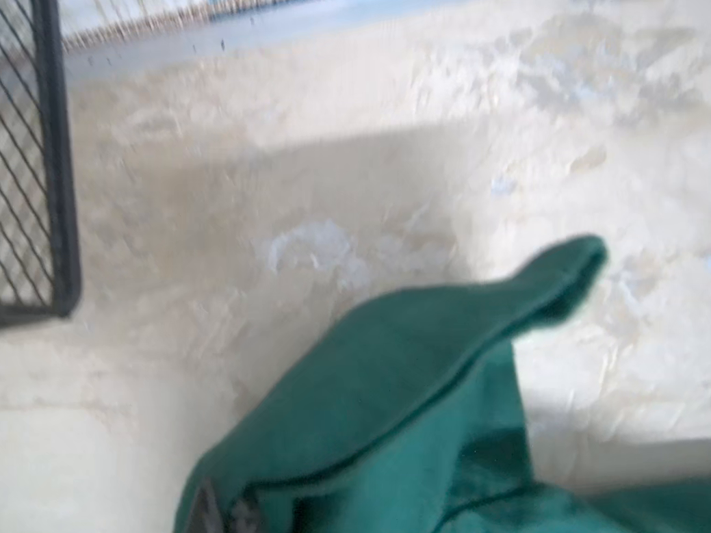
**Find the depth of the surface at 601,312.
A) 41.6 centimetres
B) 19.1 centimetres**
B

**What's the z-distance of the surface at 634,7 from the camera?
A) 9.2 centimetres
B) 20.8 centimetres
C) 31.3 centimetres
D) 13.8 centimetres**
B

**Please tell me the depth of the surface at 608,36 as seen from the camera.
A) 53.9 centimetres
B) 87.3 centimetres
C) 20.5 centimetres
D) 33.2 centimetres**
C

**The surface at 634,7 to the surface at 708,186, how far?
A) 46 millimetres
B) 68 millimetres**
B

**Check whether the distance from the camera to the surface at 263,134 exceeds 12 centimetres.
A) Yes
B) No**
A

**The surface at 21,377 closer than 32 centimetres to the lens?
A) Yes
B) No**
A

